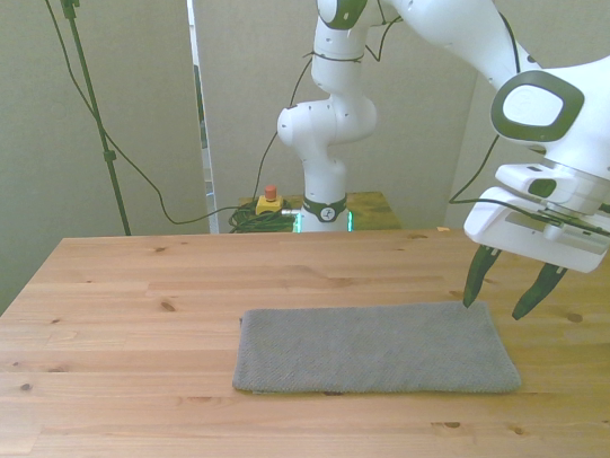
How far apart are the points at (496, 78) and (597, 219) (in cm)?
27.0
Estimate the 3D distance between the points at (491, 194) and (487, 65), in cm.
25.8
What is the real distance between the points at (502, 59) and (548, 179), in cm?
25.9
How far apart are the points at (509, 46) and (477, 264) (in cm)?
34.3
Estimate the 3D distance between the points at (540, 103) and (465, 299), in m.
0.28
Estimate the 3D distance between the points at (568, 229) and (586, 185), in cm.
7.5
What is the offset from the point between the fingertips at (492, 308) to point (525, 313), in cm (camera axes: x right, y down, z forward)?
4.6, 0.6, -0.8
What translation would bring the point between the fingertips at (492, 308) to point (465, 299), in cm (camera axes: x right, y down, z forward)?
-4.5, -1.4, -1.0
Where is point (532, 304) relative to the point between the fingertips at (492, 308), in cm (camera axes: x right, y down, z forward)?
5.2, -0.8, -1.5
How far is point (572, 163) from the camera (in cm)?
53.1
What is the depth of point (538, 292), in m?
0.63
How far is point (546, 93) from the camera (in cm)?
53.5
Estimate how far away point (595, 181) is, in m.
0.52
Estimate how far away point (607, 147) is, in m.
0.51
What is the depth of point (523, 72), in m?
0.56
